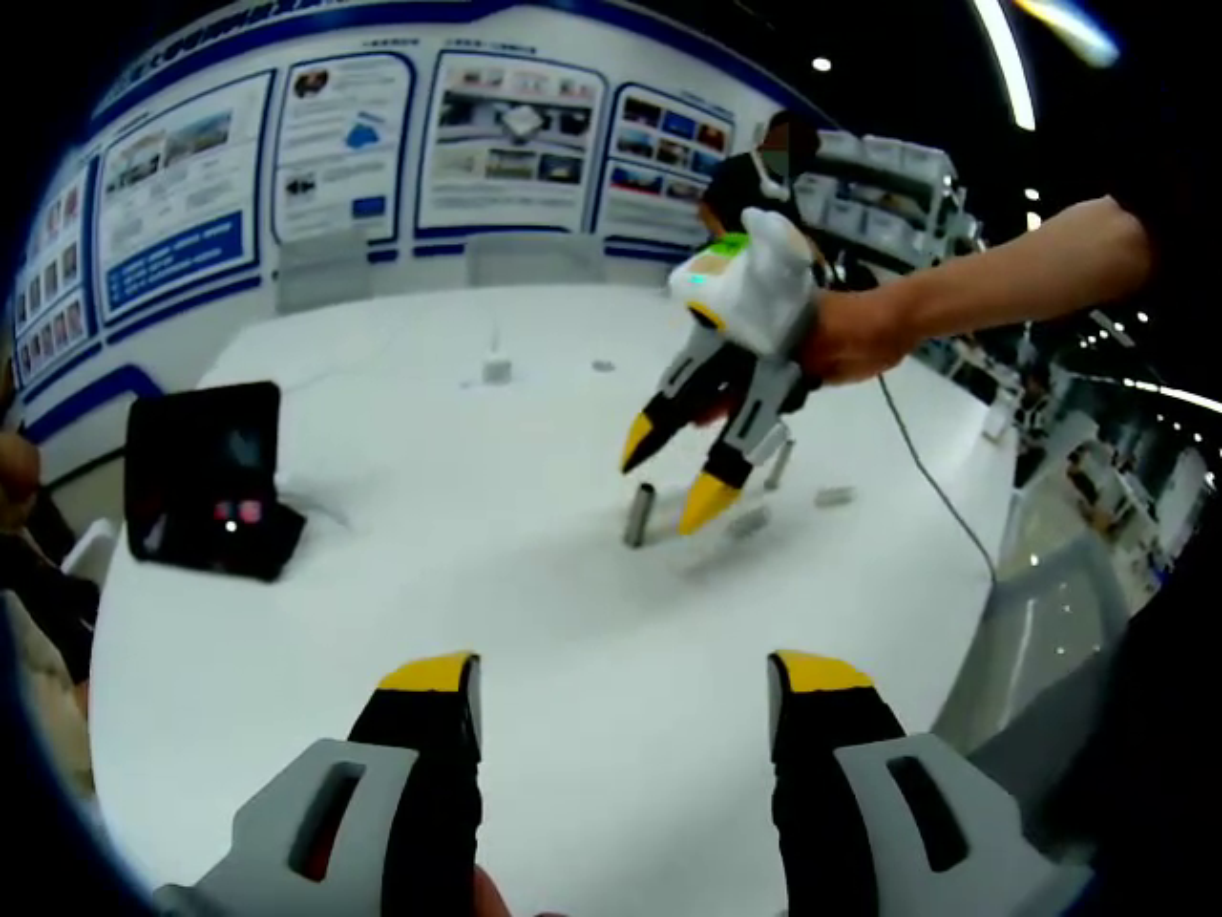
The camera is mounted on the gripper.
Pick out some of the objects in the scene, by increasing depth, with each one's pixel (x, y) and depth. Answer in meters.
gray metal cylinder: [644, 499]; 0.289 m
gray chair: [491, 258]; 0.955 m
gray chair: [333, 268]; 1.287 m
white storage bin: [883, 230]; 1.810 m
wall poster: [663, 151]; 1.939 m
small white box: [844, 218]; 2.008 m
white storage bin: [814, 193]; 2.105 m

